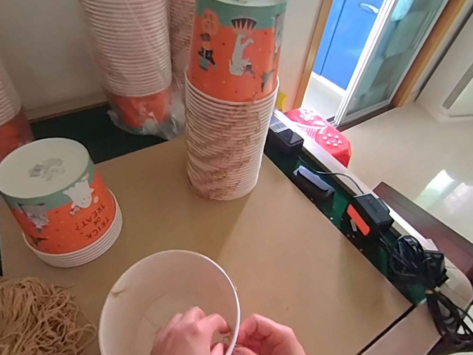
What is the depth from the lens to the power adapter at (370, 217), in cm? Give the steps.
Opposite edges: (355, 196), (383, 232)
Actual span parallel to the image plane ≈ 9.5 cm
Apparent span = √((383 − 355)² + (232 − 196)²) = 46 px
Focal length ≈ 280 px
Distance = focal length × actual span / apparent span = 280 × 9.5 / 46 = 57.8 cm
